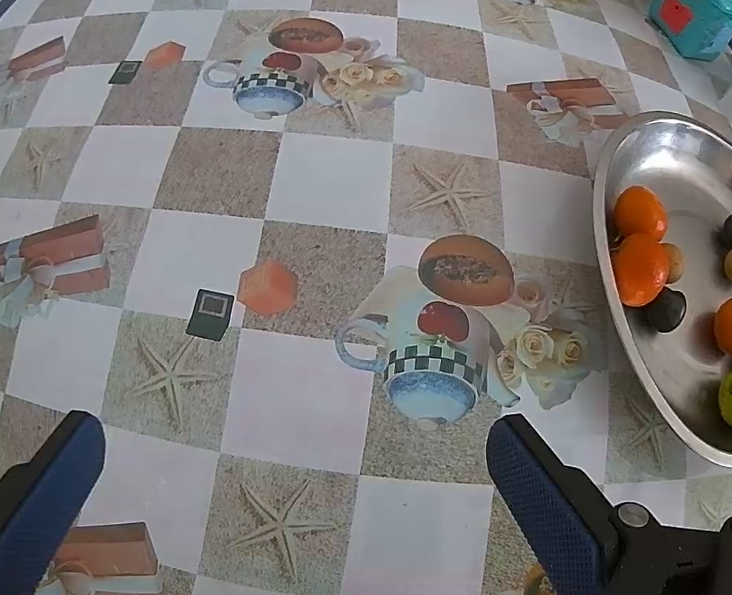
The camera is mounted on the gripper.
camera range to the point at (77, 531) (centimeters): 18
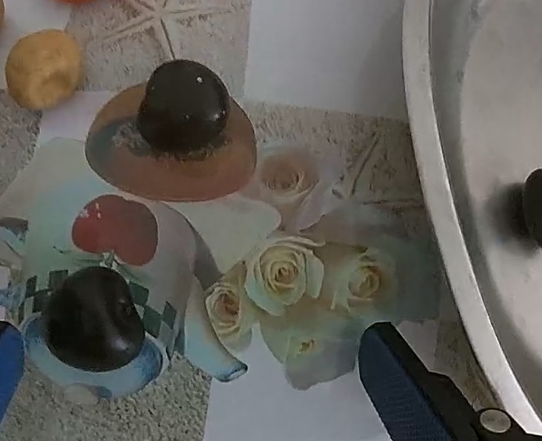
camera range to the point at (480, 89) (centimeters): 14
